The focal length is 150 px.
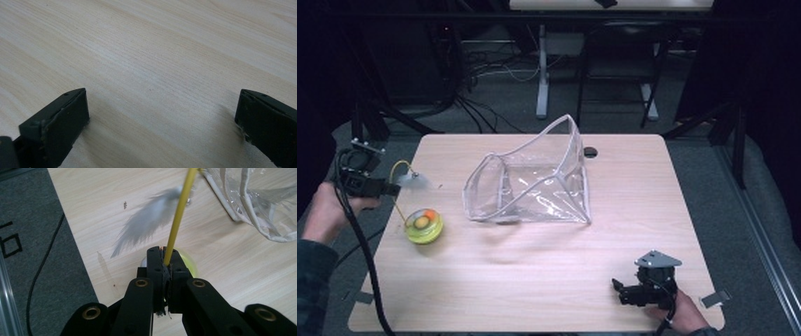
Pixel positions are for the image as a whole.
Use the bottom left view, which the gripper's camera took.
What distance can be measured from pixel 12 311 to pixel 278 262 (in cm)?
116.8

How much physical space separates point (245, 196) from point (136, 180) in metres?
0.205

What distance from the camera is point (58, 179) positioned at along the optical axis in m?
0.300

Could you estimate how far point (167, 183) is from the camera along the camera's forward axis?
304 mm

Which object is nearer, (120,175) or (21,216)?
(120,175)

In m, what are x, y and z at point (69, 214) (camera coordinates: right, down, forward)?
(-0.149, -0.071, 0.287)

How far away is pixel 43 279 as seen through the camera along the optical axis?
86.3 centimetres

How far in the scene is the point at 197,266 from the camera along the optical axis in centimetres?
27.4

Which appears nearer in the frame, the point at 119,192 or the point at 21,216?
the point at 119,192

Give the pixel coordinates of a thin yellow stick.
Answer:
(180, 210)

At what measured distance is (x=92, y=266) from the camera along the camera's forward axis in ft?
0.886

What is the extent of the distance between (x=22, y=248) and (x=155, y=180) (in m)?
0.969

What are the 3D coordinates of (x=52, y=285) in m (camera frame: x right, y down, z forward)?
(-0.545, 0.192, 0.859)

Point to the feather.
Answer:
(147, 220)

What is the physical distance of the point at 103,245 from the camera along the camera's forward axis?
277 mm

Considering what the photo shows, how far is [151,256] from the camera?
115mm

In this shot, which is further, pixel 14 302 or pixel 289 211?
pixel 14 302

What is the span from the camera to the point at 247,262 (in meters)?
0.277

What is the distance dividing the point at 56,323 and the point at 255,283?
951mm
